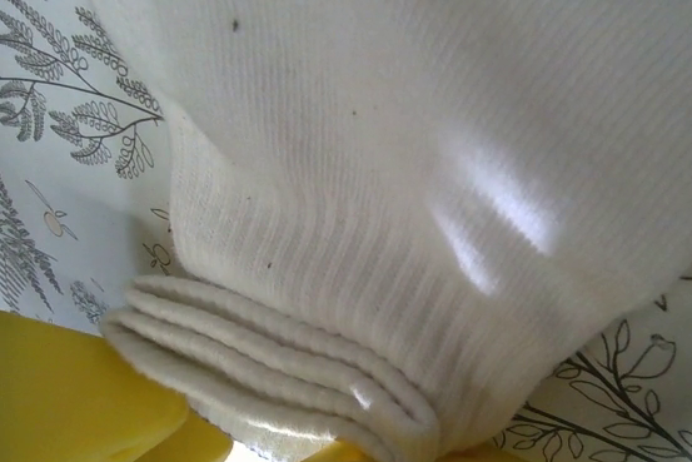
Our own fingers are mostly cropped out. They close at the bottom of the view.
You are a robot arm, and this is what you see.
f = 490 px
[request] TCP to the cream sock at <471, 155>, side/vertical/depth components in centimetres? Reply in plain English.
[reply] Shift 0.7 centimeters to the right, 5.9 centimeters up and 1.1 centimeters back.
